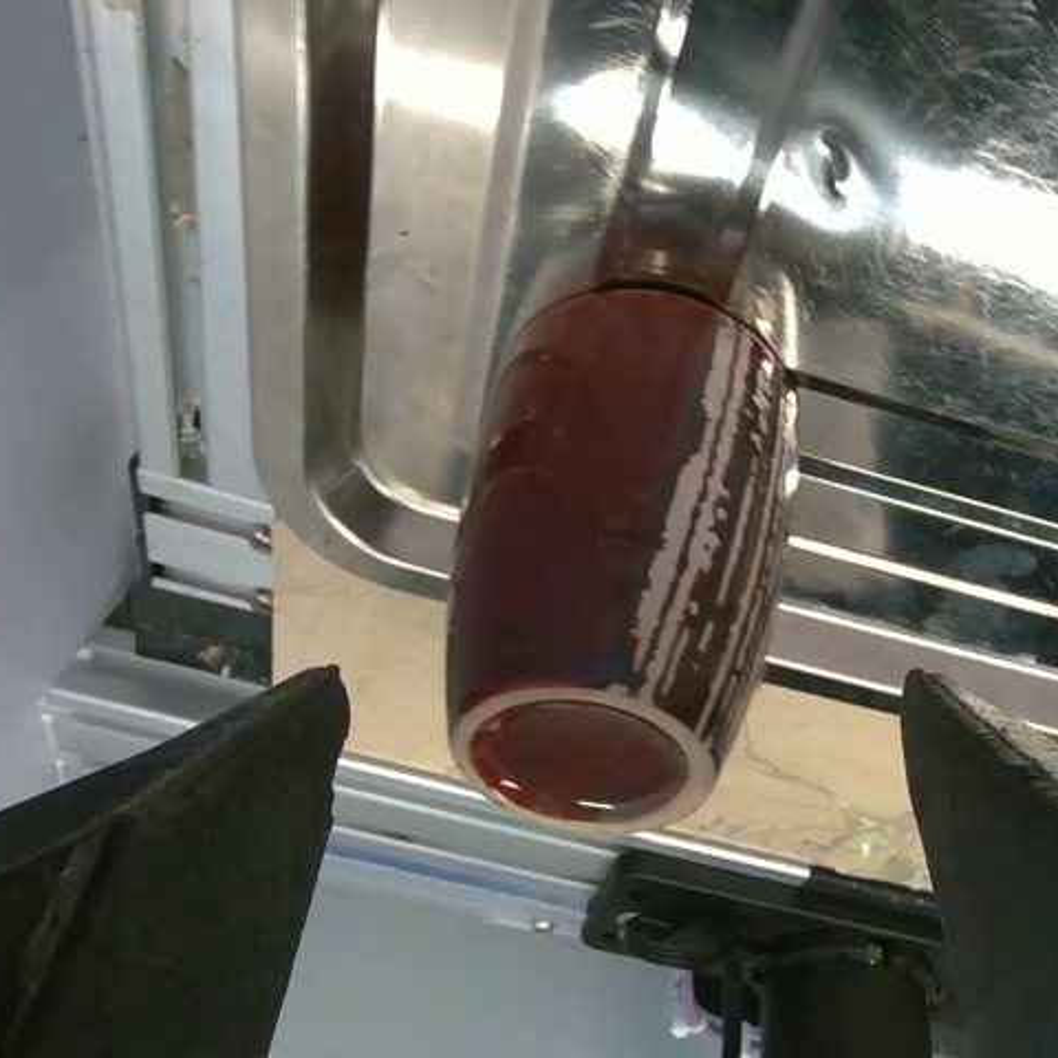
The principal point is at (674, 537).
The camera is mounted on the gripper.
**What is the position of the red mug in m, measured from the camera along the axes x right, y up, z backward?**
(-0.008, 0.001, -0.146)

